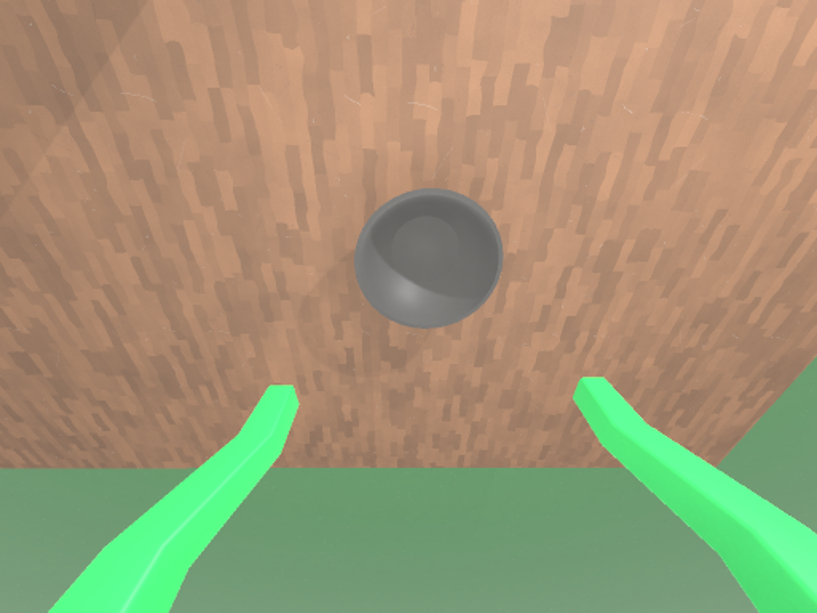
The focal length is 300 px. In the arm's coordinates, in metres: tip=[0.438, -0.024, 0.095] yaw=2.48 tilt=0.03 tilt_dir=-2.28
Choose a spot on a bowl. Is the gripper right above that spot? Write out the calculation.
Bowl: pixel (428, 257)
Going straight down, the gripper lands at: (418, 255)
Gap right in the picture: about 0.008 m
Gap up in the picture: about -0.002 m
Picture right, in the arm's axes = (cos(yaw), sin(yaw)) = (cos(2.48), sin(2.48)) = (-0.789, 0.614)
Picture up, in the arm's axes = (-sin(yaw), cos(yaw)) = (-0.614, -0.789)
Move = gap right * picture right + gap up * picture up = 0.008 * (-0.789, 0.614) + (-0.002) * (-0.614, -0.789) = (-0.005, 0.006) m
Goal = tip + move = (0.438, -0.024) + (-0.005, 0.006) = (0.433, -0.018) m
Length of the move = sqrt((-0.005)^2 + 0.006^2) = 0.008 m
Lined up (within 0.02 m)? 0.008 < 0.02, so yes
